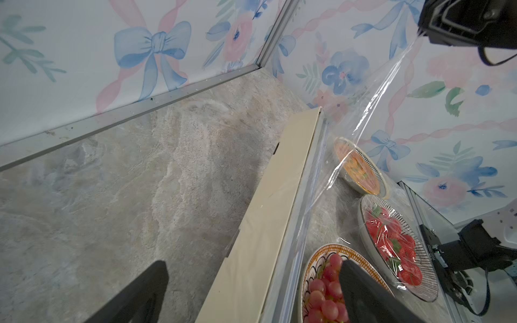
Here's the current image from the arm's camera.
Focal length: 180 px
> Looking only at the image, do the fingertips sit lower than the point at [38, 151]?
Yes.
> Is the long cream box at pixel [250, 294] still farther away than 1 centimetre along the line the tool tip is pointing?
Yes.
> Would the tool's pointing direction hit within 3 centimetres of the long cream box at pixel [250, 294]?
No.
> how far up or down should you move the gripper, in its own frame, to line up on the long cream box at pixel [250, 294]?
Down by 6.6 centimetres.
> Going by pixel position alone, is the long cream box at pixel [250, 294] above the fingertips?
No.
